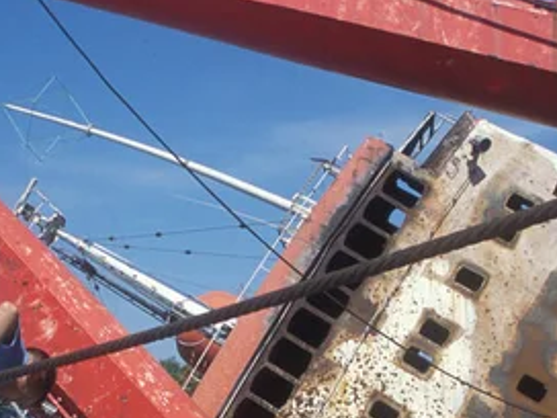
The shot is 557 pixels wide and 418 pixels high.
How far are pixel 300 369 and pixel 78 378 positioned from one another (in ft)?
30.1

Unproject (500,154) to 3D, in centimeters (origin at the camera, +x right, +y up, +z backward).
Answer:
(295, 72, -1332)

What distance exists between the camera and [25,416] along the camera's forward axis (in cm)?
543

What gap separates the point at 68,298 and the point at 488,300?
327 inches

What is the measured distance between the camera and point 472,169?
13321mm

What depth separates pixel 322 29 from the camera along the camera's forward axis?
233 inches

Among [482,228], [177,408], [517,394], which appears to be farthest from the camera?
[517,394]

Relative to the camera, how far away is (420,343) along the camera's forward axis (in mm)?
12619

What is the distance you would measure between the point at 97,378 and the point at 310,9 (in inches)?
96.4

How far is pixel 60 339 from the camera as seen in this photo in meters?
5.28

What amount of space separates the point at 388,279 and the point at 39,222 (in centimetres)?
1301

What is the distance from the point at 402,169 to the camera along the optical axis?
13.5 metres

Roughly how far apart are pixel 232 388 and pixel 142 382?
7600 mm

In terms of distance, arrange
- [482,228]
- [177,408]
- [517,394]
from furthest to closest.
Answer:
[517,394] → [177,408] → [482,228]

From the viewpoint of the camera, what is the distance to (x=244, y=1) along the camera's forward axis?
5.94 metres

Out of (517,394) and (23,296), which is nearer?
(23,296)

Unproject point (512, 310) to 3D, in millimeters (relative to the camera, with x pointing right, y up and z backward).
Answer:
(2970, -1289, -12640)

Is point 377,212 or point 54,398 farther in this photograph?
point 377,212

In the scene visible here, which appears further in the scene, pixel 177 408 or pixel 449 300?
pixel 449 300

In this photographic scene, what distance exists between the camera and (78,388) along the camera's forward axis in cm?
524

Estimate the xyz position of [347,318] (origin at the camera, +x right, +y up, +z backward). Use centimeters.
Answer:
(89, -143, -1289)

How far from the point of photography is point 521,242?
12.9 m

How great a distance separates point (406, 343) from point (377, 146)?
2.72 m
